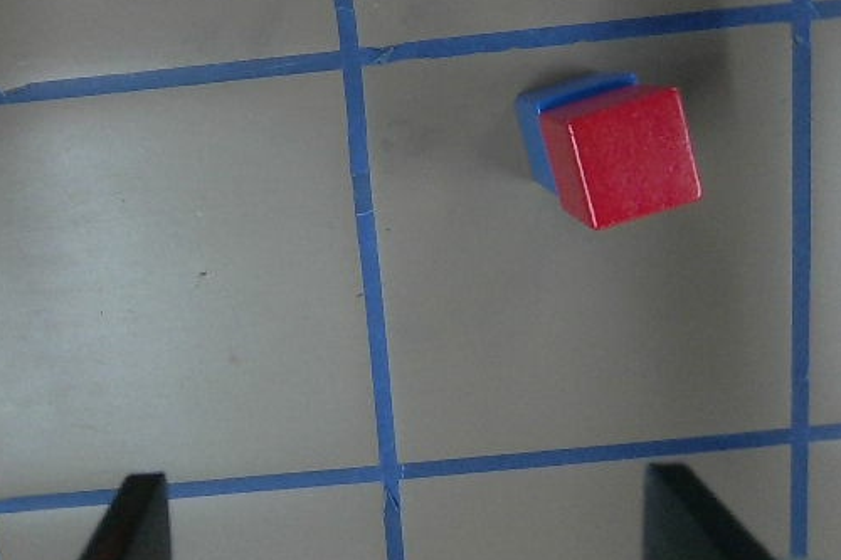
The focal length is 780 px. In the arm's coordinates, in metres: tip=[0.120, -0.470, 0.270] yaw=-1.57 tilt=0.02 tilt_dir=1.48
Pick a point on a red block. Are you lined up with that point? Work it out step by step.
Red block: pixel (618, 145)
Going straight down, the gripper lands at: (374, 253)
Offset right in the image ≈ 0.101 m
Offset up in the image ≈ 0.062 m
Image right, in the arm's axes = (cos(yaw), sin(yaw)) = (cos(-1.57), sin(-1.57)) = (0.001, -1.000)
Image up, in the arm's axes = (-sin(yaw), cos(yaw)) = (1.000, 0.001)
Move = offset right × image right + offset up × image up = 0.101 × (0.001, -1.000) + 0.062 × (1.000, 0.001) = (0.062, -0.101) m
Target = tip + move = (0.120, -0.470) + (0.062, -0.101) = (0.182, -0.571) m
Distance to move = √(0.062² + (-0.101)²) = 0.119 m
Lined up (within 0.02 m)? 0.119 ≥ 0.02, so no
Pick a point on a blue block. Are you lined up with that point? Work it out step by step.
Blue block: pixel (535, 101)
Going straight down, the gripper lands at: (374, 253)
Offset right in the image ≈ 0.077 m
Offset up in the image ≈ 0.081 m
Image right, in the arm's axes = (cos(yaw), sin(yaw)) = (cos(-1.57), sin(-1.57)) = (0.001, -1.000)
Image up, in the arm's axes = (-sin(yaw), cos(yaw)) = (1.000, 0.001)
Move = offset right × image right + offset up × image up = 0.077 × (0.001, -1.000) + 0.081 × (1.000, 0.001) = (0.081, -0.077) m
Target = tip + move = (0.120, -0.470) + (0.081, -0.077) = (0.201, -0.547) m
Distance to move = √(0.081² + (-0.077)²) = 0.112 m
Lined up (within 0.02 m)? 0.112 ≥ 0.02, so no
